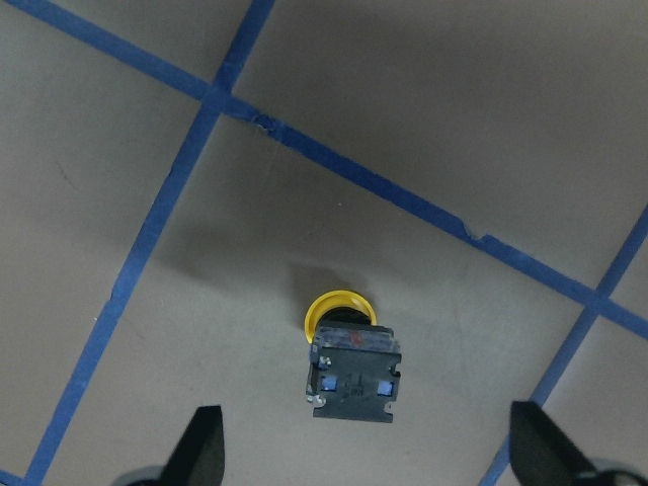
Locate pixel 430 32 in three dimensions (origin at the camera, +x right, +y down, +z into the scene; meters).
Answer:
(0.053, -0.108, 0.238)

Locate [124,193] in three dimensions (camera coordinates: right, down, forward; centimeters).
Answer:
(-10.4, -2.6, 24.1)

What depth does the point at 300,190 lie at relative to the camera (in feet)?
0.807

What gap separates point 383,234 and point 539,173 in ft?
0.296

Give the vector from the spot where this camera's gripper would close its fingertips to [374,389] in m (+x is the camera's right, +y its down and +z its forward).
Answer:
(0.006, 0.000, 0.026)

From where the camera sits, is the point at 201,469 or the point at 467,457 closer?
the point at 201,469

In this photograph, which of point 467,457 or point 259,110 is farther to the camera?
point 467,457

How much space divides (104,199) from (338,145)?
12.3cm

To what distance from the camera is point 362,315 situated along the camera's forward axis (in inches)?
9.13

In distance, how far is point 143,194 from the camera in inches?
9.50

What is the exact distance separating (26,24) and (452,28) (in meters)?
0.209

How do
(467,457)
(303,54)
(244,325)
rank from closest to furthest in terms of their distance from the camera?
(303,54), (244,325), (467,457)

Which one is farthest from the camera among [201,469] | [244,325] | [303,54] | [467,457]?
[467,457]

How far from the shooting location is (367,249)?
0.253 meters

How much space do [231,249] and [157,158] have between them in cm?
5.9

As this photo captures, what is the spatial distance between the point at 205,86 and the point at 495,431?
0.824 ft

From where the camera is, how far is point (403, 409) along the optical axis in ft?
0.885

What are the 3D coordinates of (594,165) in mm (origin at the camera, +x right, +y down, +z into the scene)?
(145, -43, 254)

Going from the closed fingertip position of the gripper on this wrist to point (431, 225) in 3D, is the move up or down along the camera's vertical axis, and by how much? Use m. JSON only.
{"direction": "up", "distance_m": 0.068}

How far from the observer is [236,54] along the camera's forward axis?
23.4 cm

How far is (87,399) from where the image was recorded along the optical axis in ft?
0.841

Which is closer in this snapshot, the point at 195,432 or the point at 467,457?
the point at 195,432

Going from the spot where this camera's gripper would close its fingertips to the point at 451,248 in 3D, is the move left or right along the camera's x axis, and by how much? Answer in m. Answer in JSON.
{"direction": "right", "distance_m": 0.055}

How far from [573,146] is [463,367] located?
135 mm

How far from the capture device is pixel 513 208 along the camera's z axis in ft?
0.836

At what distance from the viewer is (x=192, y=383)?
25.9 cm

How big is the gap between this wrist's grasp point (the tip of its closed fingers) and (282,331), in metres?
0.105
